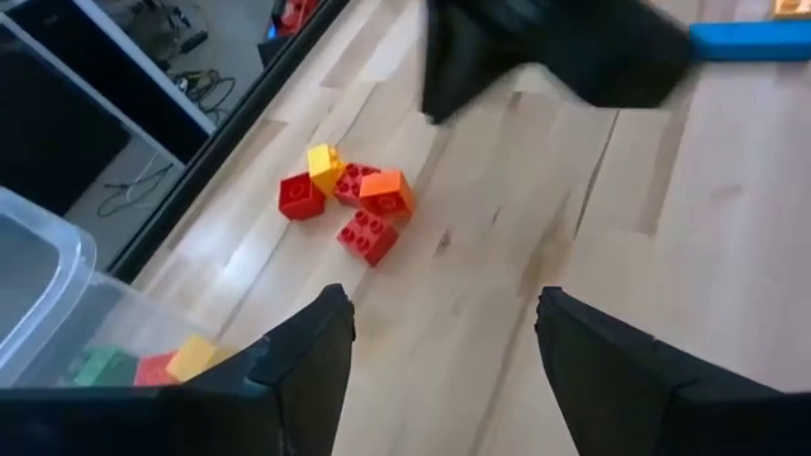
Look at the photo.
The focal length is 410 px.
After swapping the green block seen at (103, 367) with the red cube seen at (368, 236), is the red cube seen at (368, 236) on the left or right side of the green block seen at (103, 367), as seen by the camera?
Left
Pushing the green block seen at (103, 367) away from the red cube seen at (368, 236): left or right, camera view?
Left
